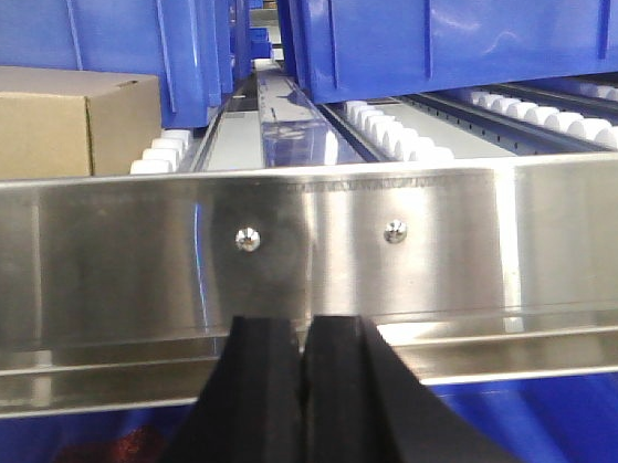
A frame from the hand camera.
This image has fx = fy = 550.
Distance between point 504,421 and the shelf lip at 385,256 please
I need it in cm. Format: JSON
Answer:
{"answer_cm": 77.7}
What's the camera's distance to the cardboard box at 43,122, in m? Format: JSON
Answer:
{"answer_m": 0.253}
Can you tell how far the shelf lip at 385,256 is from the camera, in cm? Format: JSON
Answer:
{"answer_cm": 20.8}
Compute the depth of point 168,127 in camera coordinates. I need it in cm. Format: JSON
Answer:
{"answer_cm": 42.4}
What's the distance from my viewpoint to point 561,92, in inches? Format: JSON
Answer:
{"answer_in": 25.8}
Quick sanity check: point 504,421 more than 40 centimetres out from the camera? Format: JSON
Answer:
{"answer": true}
